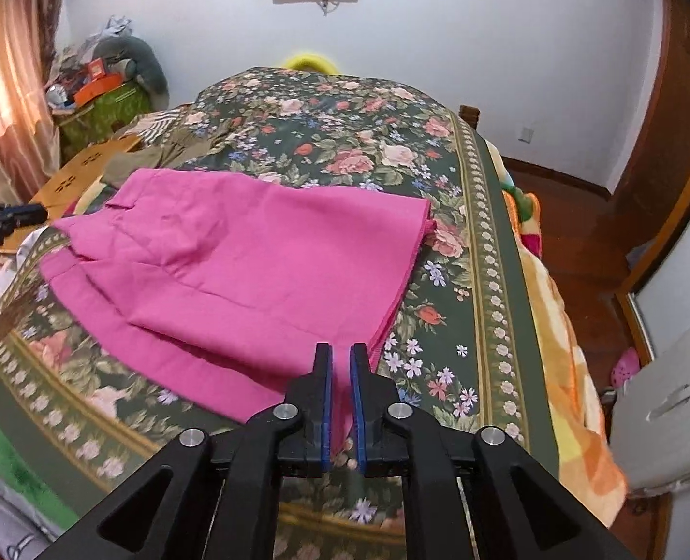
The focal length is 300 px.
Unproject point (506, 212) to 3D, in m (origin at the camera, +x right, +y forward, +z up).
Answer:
(0.213, 0.348, 0.089)

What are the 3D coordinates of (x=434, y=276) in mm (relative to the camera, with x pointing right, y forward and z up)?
(84, 274, 4)

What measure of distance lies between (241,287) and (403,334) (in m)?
0.13

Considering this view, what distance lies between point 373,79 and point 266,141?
0.45 metres

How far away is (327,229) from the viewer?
26.8 cm

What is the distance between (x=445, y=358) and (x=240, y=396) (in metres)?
0.15

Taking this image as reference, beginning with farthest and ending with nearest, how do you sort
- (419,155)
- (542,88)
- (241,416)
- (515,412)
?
(542,88) > (419,155) > (515,412) > (241,416)

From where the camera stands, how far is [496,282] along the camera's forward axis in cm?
27.5

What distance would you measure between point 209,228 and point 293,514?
23.6 centimetres

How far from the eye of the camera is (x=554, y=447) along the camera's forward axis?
0.500ft

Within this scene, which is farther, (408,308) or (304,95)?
(304,95)

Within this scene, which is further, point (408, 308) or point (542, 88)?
point (542, 88)

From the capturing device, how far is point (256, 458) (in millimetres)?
60

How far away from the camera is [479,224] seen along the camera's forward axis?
0.33 meters

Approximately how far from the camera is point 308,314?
0.21 metres

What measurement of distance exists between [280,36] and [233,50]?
27.3cm

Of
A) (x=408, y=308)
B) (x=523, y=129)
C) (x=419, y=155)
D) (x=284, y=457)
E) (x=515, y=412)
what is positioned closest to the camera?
(x=284, y=457)

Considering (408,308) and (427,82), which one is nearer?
(408,308)

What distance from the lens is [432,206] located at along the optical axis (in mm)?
349

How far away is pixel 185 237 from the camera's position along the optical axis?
236 mm

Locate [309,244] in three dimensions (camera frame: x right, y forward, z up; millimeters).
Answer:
(-31, 259, 31)

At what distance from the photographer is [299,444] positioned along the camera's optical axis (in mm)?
70

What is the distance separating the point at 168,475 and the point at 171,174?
32.6 cm
